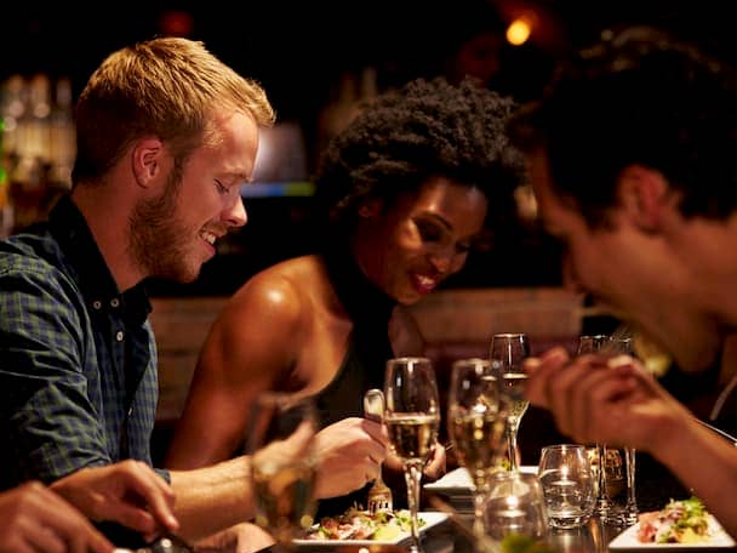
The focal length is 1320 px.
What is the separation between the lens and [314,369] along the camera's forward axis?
3244mm

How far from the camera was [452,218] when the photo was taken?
3390mm

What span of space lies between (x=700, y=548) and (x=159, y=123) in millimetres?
1285

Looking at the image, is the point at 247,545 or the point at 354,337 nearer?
the point at 247,545

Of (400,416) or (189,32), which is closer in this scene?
(400,416)

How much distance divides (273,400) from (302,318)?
5.60ft

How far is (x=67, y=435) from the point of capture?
2.12m

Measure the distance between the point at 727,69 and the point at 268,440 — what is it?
0.73m

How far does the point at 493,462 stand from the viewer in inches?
79.6

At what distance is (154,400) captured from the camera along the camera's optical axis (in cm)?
265

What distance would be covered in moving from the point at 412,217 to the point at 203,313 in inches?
112

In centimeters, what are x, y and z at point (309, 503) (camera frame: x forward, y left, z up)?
(154, 7, -27)

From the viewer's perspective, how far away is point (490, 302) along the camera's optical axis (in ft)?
20.5

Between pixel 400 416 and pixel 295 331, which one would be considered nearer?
pixel 400 416

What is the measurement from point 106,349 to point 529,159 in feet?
3.49

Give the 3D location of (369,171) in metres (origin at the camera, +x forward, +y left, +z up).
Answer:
(3.51, 0.00, 0.28)

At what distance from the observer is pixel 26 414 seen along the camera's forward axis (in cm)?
214

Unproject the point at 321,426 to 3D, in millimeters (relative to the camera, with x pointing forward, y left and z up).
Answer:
(3090, 109, -350)

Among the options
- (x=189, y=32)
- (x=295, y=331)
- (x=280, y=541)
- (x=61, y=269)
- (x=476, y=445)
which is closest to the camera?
(x=280, y=541)

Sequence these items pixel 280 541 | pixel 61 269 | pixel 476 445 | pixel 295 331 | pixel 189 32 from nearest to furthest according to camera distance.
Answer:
pixel 280 541 < pixel 476 445 < pixel 61 269 < pixel 295 331 < pixel 189 32

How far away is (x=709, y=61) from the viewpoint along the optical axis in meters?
1.64

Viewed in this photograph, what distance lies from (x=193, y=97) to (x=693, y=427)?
1298 millimetres

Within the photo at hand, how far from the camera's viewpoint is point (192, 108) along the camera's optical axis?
2.61 metres
